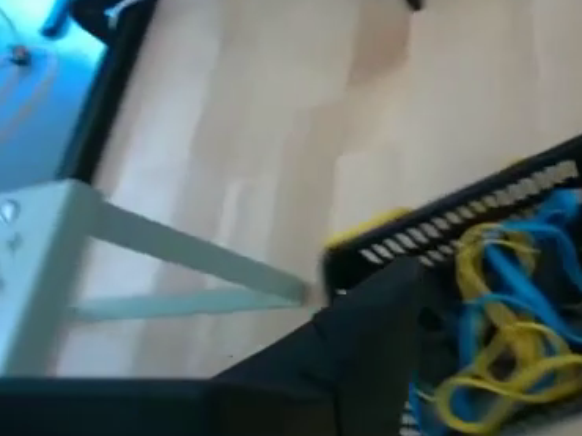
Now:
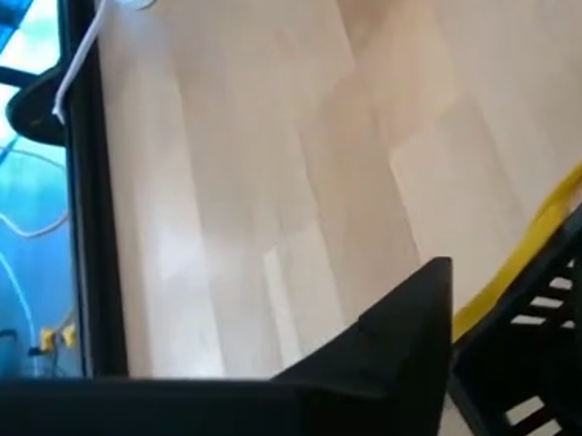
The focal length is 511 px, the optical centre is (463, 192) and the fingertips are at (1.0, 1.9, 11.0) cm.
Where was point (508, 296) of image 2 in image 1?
[362, 237]
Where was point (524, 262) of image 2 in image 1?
[376, 224]
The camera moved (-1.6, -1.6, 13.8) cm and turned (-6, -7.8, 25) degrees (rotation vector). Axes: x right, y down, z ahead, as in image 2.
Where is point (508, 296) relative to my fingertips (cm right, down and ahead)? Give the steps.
In image 1: (362, 237)
Lens distortion: small
Corrected for the turn = (362, 237) rotated by (6, 7.8, -25) degrees = (448, 208)
Disparity in y = 208 − 296 = -88 px
Pixels from centre = 208 − 192 = 16 px
Depth = (focal length × move down − pixels from centre × move ahead) ÷ disparity = (511 × (-1.6) − 16 × 13.8) ÷ (-88) = (-817.6 − 220.8) ÷ (-88) = -1038.4 ÷ (-88) = 11.8 cm
Right of the camera = (x − centre x) × depth ÷ focal length = (508 − 463) × 11.8 ÷ 511 = 1.0 cm
Down from the camera = (y − centre y) × depth ÷ focal length = (296 − 192) × 11.8 ÷ 511 = 2.4 cm
Offset = (right, down, depth) − fingertips = (1.0, 2.4, 11.8) − (1.0, 1.9, 11.0) = (0.0, 0.5, 0.8) cm
Would the fingertips close on that exact spot? maybe
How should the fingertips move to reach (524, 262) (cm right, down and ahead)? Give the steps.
In image 1: (376, 224)
Lens distortion: small
Corrected for the turn = (376, 224) rotated by (6, 7.8, -25) degrees = (454, 190)
Disparity in y = 190 − 262 = -72 px
Pixels from centre = 190 − 192 = -2 px
Depth = (focal length × move down − pixels from centre × move ahead) ÷ disparity = (511 × (-1.6) − (-2) × 13.8) ÷ (-72) = (-817.6 − (-27.6)) ÷ (-72) = -790 ÷ (-72) = 11.0 cm
Right of the camera = (x − centre x) × depth ÷ focal length = (524 − 463) × 11.0 ÷ 511 = 1.3 cm
Down from the camera = (y − centre y) × depth ÷ focal length = (262 − 192) × 11.0 ÷ 511 = 1.5 cm
Offset = (right, down, depth) − fingertips = (1.3, 1.5, 11.0) − (1.0, 1.9, 11.0) = (0.3, -0.4, 0.0) cm
Would the fingertips close on that exact spot? yes
